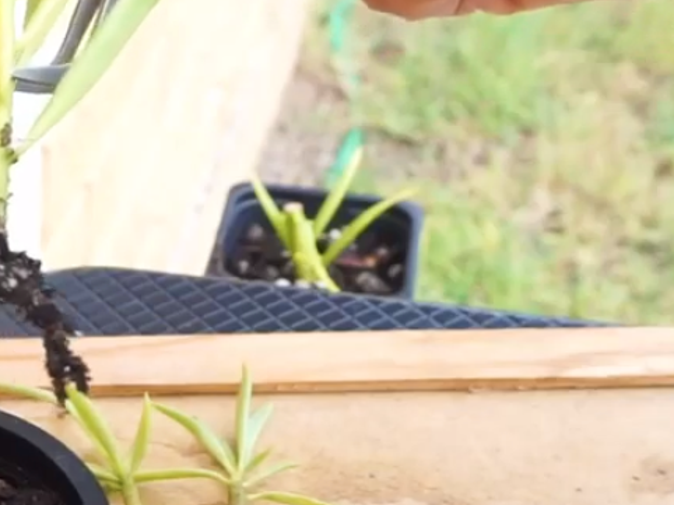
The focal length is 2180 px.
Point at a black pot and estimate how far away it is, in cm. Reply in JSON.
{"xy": [312, 200], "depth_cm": 99.4}
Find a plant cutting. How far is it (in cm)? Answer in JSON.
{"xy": [248, 490], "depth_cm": 56.3}
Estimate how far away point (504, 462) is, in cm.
57.8
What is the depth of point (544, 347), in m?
0.615
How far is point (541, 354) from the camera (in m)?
0.612
